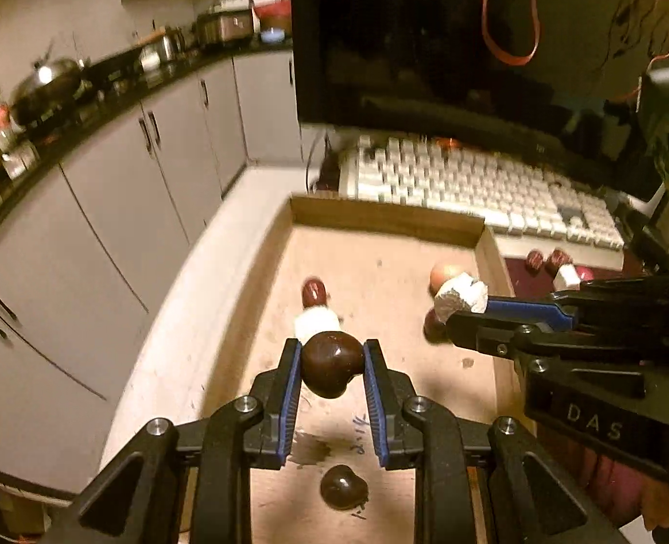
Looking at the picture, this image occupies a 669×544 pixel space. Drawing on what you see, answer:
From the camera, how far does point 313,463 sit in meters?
0.16

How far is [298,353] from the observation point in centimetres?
11.0

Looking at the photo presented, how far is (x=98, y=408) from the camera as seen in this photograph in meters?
0.66

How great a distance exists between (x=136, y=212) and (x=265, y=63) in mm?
994

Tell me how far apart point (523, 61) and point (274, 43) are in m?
1.50

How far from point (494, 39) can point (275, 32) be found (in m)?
1.55

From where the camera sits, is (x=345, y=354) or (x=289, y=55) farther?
(x=289, y=55)

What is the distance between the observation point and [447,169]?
339mm

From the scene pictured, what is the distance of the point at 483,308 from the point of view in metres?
0.13

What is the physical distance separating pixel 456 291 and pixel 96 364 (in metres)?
1.01

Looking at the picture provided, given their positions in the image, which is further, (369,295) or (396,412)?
(369,295)

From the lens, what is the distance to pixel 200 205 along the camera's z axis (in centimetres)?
126.1

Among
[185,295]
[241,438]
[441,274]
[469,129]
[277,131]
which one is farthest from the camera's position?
[277,131]

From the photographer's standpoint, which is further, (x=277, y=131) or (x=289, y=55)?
(x=277, y=131)

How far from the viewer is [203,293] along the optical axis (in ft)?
3.66

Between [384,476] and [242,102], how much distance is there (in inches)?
67.18

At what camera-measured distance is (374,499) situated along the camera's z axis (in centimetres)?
14.5

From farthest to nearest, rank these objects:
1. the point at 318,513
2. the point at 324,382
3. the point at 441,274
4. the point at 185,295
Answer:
1. the point at 185,295
2. the point at 441,274
3. the point at 318,513
4. the point at 324,382

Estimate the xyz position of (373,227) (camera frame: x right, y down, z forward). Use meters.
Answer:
(0.039, -0.045, 0.298)

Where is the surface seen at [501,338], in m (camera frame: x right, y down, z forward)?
(0.067, 0.027, 0.105)

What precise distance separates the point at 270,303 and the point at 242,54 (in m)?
1.53

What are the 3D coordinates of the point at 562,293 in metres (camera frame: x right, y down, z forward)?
(0.114, 0.011, 0.117)

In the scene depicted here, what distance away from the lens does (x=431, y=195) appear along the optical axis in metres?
0.31
